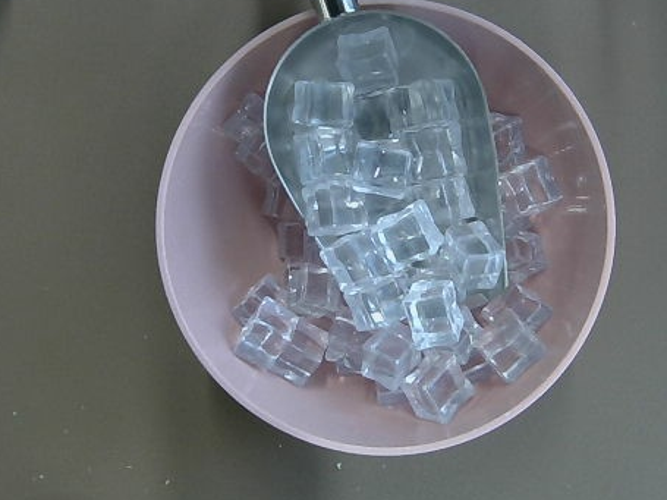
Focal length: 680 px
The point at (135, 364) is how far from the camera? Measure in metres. Its depth is about 0.398 metres.
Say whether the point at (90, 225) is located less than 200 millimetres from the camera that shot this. no
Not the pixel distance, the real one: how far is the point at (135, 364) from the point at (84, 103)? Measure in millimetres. 156 millimetres or so.
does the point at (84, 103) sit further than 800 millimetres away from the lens no
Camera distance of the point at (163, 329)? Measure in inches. The depth is 15.6 inches.
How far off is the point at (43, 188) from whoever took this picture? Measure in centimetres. I'd say 40.6 centimetres.
